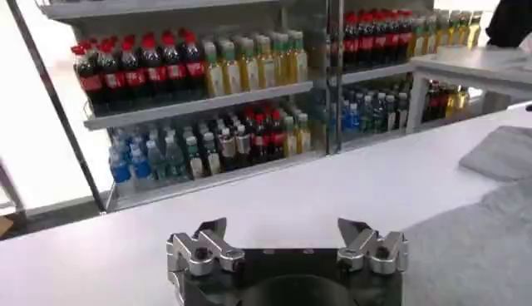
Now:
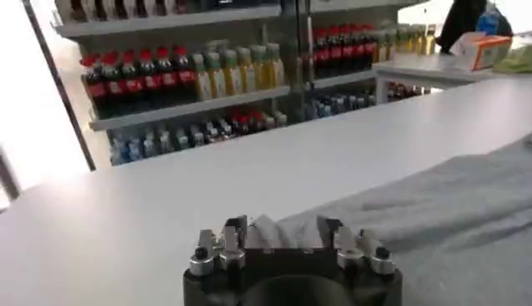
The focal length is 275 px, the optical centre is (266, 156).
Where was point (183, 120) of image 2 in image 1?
[191, 117]
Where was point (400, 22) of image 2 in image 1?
[436, 7]
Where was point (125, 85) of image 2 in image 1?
[125, 77]
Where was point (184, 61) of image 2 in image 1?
[194, 51]
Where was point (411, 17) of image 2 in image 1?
[449, 2]
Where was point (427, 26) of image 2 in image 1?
[472, 13]
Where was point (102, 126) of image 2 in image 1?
[98, 125]
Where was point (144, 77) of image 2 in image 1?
[146, 69]
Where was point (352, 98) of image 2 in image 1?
[381, 95]
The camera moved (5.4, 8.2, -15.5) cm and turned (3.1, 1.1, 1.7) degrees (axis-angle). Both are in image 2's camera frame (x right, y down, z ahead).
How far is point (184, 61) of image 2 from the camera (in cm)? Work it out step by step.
Same point in image 1: (194, 51)
Lens distortion: small
With the camera's turn undone = (194, 51) rotated by (-3.1, -1.1, -1.7) degrees = (187, 69)
Shift in y = 69 − 61 = 8 px, too small to triangulate
Depth by eye ≈ 117.7 cm
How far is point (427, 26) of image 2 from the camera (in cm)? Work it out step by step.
Same point in image 1: (472, 13)
Lens distortion: small
With the camera's turn undone = (472, 13) rotated by (-3.1, -1.1, -1.7) degrees = (455, 28)
Shift in x = 455 − 427 = 28 px
Pixels from centre = 455 − 266 = 189 px
Depth = (focal length × move right − pixels from centre × move ahead) / shift = (275 × 5.4 − 189 × (-15.5)) / 28 = (1485 − (-2929.5)) / 28 = 4414.5 / 28 = 157.7 cm
